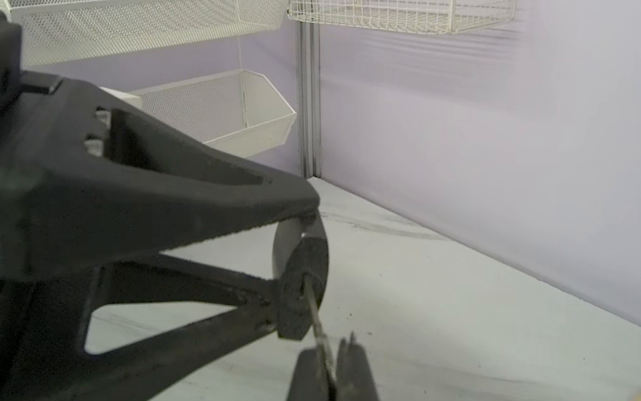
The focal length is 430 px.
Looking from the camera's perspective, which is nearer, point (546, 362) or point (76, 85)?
point (76, 85)

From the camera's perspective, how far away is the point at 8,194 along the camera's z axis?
0.241 feet

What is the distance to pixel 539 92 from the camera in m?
0.53

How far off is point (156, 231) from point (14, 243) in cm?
2.5

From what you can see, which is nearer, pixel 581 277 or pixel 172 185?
pixel 172 185

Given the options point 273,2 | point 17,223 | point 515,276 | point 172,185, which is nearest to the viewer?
point 17,223

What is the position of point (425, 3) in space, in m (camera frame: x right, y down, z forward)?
(0.152, -0.268, 0.580)

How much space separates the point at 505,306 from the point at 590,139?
0.22 metres

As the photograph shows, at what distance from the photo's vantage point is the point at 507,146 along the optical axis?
58.9cm

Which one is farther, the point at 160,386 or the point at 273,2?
the point at 273,2

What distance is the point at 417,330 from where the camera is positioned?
1.741ft

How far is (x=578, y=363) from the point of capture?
0.49 metres

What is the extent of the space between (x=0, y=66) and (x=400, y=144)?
67.5 centimetres

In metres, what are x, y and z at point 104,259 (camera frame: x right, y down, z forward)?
(-0.044, 0.010, 0.090)

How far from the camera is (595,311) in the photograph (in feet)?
1.78

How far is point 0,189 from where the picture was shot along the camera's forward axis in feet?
0.24

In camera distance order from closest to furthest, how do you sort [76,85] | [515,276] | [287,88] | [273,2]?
[76,85], [273,2], [515,276], [287,88]

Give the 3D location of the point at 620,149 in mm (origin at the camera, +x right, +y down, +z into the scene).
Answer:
(349, -57, 489)

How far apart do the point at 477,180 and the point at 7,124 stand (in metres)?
0.63

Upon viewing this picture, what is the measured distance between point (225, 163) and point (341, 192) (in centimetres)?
68.9

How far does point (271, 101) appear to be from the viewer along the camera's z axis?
65.3cm

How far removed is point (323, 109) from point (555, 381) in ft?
1.83

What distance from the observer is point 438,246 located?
2.182ft
